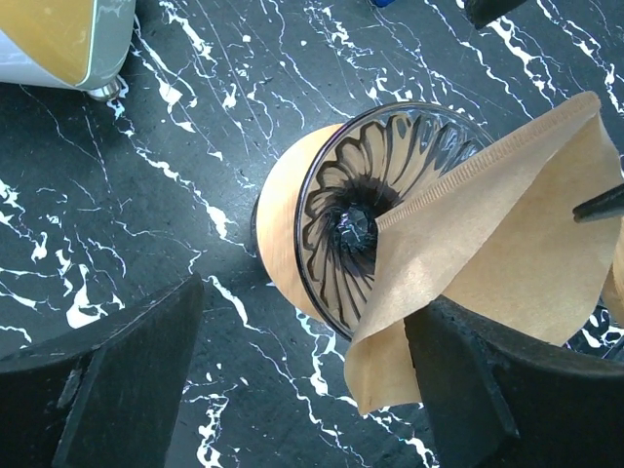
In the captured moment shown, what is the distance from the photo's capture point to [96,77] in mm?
219

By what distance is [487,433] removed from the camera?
0.255 feet

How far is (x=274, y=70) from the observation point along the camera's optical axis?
32.4 cm

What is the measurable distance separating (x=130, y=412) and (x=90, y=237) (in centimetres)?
24.6

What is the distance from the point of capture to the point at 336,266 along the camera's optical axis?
18.8cm

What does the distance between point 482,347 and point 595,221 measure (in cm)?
8.6

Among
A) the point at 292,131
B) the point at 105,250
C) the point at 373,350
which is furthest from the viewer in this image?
the point at 292,131

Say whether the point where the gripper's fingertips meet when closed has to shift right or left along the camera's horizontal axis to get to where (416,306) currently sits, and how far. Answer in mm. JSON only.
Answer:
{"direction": "right", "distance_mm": 35}

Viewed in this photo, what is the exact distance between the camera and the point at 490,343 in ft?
0.266

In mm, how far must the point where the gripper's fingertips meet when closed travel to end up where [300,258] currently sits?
10

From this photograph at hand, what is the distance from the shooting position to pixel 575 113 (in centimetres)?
14.2

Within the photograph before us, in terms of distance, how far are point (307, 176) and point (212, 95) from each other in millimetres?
206

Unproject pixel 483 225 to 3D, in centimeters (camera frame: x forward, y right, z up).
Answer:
(11.6, 5.4, 0.3)

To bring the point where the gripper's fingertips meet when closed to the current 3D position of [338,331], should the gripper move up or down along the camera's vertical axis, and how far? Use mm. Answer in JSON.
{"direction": "down", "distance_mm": 20}

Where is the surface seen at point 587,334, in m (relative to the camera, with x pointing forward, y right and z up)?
(0.369, 0.276, -0.096)

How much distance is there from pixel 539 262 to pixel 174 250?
255 millimetres

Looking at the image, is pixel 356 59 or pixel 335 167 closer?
pixel 335 167

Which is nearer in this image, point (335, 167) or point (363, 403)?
point (363, 403)

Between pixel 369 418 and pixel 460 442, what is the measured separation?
264mm

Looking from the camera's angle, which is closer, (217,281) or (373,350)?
(373,350)

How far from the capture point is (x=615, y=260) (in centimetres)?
20.6

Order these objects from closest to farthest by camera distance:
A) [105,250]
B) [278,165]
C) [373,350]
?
1. [373,350]
2. [278,165]
3. [105,250]

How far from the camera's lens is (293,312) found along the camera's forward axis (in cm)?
32.2

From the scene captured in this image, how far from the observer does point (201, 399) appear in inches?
12.14

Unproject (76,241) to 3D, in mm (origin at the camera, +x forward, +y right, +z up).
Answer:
(296, -178, -4)

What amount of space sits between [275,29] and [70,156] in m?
0.197

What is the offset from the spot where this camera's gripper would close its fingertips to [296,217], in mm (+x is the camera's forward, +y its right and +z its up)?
(0, -1, 26)
